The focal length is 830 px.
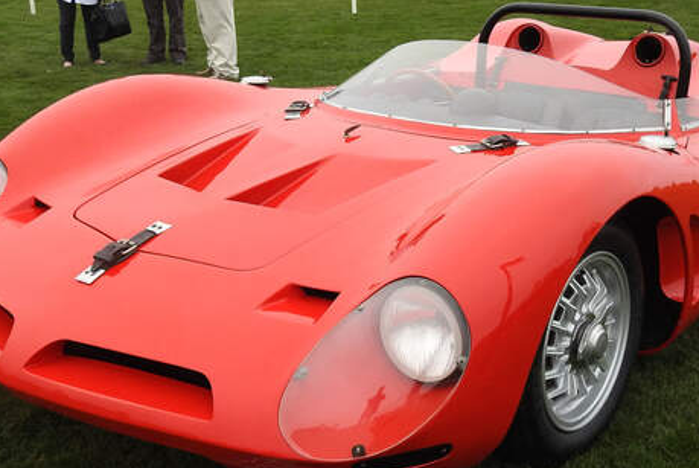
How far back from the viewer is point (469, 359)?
1.77 m

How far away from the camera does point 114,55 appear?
9283mm

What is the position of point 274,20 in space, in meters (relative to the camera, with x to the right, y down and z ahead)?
(-1.04, -3.01, 11.83)

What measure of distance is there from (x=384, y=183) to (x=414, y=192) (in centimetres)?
14

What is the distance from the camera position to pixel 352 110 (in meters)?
3.18

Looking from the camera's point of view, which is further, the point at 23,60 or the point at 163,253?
the point at 23,60

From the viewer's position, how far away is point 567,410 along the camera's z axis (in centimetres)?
228

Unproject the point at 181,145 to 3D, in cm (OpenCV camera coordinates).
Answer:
(-60, -32, 307)

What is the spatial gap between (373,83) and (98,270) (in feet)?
4.81

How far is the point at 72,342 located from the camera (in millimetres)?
2117

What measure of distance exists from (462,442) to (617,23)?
10551 mm

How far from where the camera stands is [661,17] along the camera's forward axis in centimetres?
326

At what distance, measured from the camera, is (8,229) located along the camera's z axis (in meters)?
2.59

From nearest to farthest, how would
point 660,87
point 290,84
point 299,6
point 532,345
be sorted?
point 532,345 < point 660,87 < point 290,84 < point 299,6

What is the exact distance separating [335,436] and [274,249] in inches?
25.6

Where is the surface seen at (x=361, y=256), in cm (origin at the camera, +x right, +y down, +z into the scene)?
(3, 6, 211)

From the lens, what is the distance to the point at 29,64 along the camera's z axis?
347 inches

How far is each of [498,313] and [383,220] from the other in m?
0.55

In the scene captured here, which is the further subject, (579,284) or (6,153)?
(6,153)

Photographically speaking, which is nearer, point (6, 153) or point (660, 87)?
point (6, 153)

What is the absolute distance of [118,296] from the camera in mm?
2145

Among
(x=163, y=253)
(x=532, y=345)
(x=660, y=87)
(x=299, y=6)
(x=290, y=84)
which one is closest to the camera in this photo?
(x=532, y=345)

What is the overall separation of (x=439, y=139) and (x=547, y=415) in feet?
3.55
